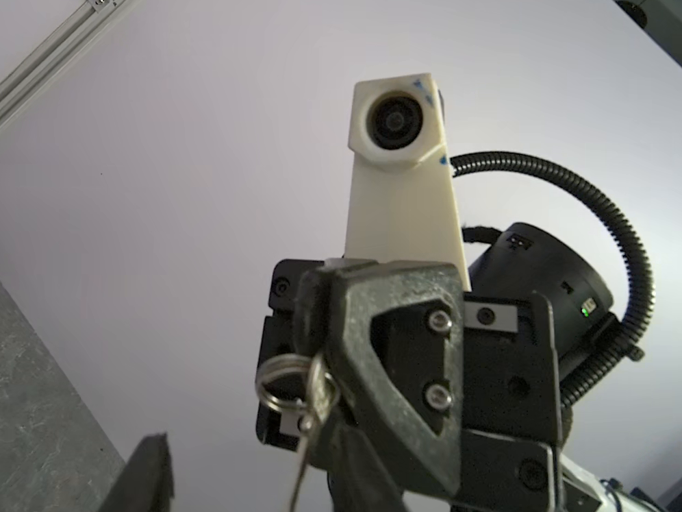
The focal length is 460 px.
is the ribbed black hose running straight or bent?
It's bent, curving round in a big arc.

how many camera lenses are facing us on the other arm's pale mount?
There's one lens facing us on the pale mount.

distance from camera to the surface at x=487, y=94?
715 millimeters

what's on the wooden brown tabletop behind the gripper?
The surface behind the gripper is plain and whitish, not brown wood.

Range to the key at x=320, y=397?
108 millimeters

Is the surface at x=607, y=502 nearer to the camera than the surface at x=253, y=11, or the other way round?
The surface at x=607, y=502

